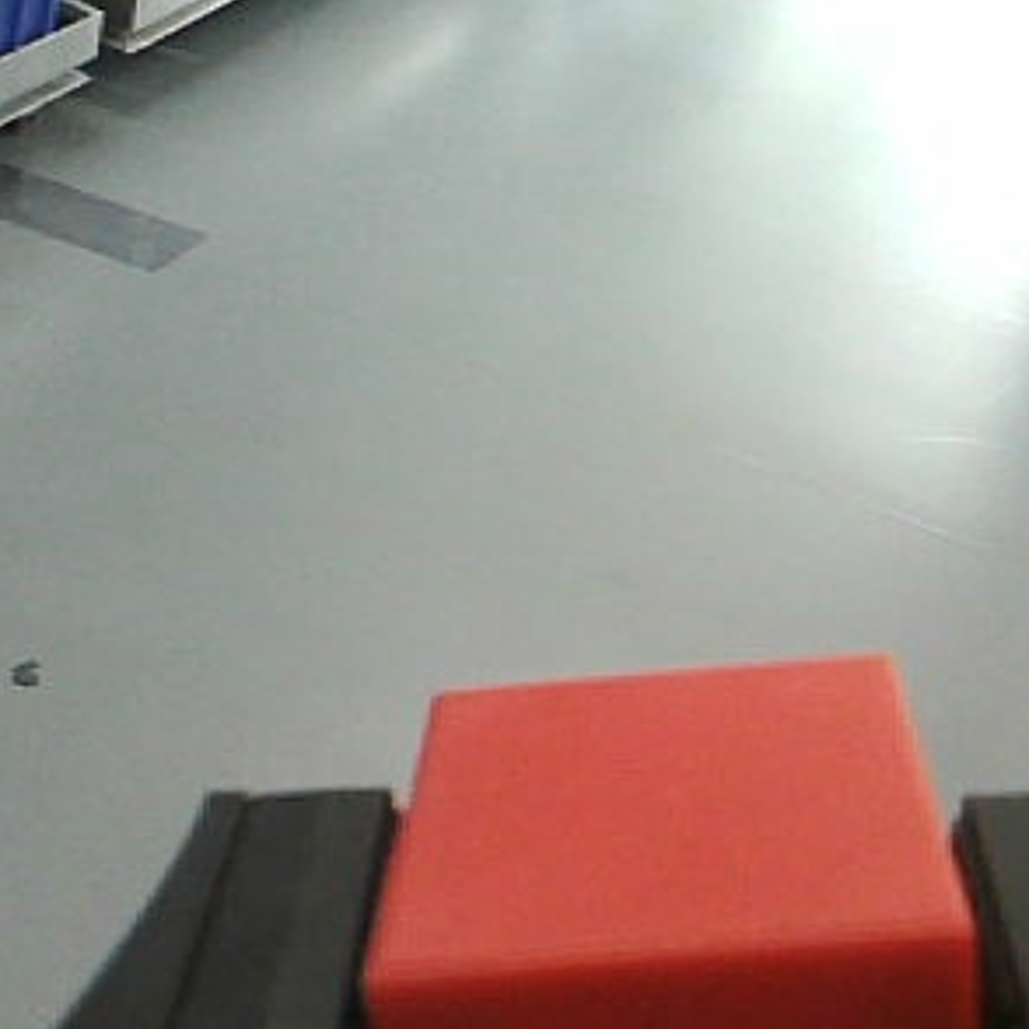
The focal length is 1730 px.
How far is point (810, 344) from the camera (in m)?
2.389
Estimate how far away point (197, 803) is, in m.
1.497
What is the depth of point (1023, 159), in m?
3.128
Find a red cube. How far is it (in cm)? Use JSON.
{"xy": [673, 974], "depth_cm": 9.0}
